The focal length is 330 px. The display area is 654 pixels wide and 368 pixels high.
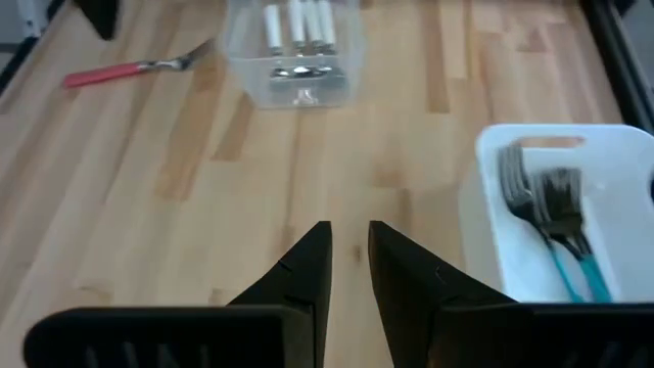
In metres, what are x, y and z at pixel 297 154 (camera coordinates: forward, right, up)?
(0.353, -0.028, 0.028)

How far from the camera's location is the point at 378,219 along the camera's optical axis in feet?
1.041

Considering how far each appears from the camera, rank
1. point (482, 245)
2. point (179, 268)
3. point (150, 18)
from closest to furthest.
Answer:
1. point (482, 245)
2. point (179, 268)
3. point (150, 18)

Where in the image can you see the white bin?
[572, 219]

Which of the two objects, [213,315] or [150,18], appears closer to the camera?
[213,315]

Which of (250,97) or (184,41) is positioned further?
(184,41)

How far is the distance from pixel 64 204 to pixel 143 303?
143 millimetres

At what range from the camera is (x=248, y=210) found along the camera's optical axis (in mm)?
327

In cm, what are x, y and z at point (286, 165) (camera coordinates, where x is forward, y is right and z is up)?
(34.7, -3.9, 1.7)

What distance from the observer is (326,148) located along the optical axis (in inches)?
13.95

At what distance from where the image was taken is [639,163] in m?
0.260

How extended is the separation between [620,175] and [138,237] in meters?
0.435

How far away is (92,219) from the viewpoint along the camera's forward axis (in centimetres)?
32.9

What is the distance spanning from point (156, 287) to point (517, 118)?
40.3cm

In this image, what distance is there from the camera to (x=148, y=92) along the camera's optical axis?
401mm

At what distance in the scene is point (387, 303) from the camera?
85 millimetres

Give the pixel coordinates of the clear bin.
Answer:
[290, 53]

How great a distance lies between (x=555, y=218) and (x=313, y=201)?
0.725 ft

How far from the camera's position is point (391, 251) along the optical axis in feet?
0.264
